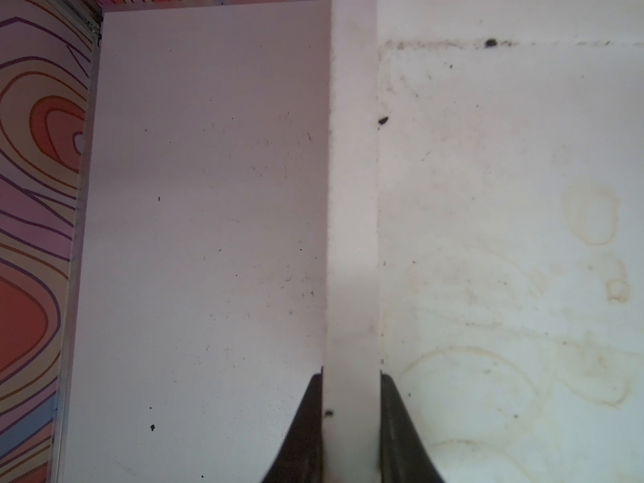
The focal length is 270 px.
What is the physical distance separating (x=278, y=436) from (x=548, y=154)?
362mm

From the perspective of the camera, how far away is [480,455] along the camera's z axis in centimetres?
10.7

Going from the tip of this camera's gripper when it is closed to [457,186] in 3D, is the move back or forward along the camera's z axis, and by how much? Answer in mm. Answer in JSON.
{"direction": "forward", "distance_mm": 20}

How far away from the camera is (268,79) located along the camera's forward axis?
396 millimetres

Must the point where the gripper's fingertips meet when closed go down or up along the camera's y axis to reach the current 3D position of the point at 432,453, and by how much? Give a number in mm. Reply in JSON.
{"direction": "down", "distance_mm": 35}

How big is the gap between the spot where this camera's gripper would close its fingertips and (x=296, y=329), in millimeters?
253

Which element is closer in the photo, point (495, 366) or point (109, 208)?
point (495, 366)

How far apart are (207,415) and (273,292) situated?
0.153 m

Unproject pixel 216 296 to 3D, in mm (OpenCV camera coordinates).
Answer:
(-131, 65, 357)

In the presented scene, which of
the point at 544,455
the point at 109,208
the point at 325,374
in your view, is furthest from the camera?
the point at 109,208

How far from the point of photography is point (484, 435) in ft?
0.353

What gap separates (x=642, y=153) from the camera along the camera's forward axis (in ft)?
0.350

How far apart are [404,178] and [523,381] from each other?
95mm

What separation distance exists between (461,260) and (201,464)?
0.377 m

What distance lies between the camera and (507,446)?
10.5 centimetres

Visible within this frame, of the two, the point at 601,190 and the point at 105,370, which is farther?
the point at 105,370

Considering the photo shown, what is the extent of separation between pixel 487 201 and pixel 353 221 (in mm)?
73

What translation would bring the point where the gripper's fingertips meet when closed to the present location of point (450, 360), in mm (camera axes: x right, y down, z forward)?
(46, -1, 18)

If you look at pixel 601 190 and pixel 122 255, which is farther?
pixel 122 255

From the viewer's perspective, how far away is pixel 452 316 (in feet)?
0.371

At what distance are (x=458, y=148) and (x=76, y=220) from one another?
1.771ft

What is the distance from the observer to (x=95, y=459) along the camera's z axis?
1.150 feet

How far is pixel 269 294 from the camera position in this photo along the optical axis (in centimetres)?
35.0

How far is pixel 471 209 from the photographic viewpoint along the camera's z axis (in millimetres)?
114

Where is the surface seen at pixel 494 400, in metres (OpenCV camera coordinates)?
(0.073, 0.063, 0.108)

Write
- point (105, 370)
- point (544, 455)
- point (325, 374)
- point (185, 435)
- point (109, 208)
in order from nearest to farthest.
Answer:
1. point (325, 374)
2. point (544, 455)
3. point (185, 435)
4. point (105, 370)
5. point (109, 208)

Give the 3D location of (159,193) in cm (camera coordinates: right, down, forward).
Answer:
(-21.7, -6.1, 38.9)
